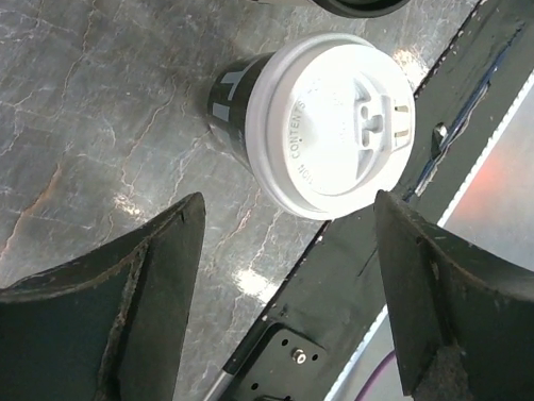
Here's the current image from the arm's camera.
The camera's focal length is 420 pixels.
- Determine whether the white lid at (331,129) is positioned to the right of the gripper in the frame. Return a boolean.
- true
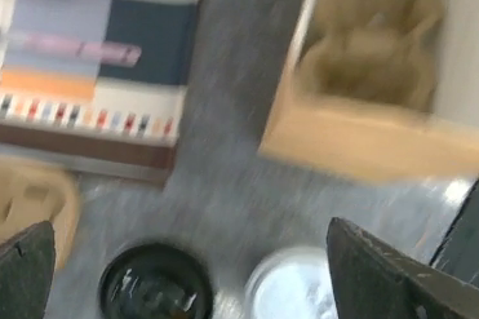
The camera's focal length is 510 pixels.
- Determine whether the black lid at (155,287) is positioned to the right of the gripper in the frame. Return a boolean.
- false
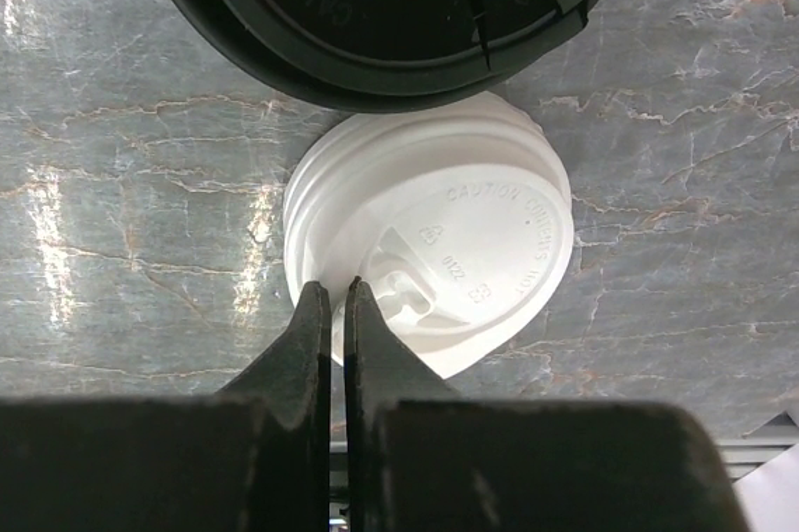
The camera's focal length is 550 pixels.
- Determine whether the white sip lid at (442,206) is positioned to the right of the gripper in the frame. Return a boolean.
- true
